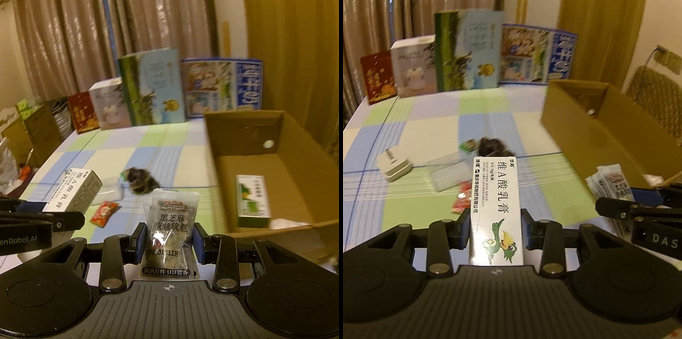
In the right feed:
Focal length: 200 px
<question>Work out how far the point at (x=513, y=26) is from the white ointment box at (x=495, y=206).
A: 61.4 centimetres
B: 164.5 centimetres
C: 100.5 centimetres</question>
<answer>A</answer>
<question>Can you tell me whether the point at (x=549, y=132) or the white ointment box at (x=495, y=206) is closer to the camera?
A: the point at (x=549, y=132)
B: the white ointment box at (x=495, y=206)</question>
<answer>B</answer>
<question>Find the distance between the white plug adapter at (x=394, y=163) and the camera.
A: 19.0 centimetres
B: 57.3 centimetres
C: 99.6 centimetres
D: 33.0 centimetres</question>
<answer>D</answer>
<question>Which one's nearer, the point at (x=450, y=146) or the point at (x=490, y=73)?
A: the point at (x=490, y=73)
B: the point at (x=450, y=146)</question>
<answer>B</answer>
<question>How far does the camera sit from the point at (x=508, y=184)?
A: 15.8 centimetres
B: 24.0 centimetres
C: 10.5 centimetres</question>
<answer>A</answer>
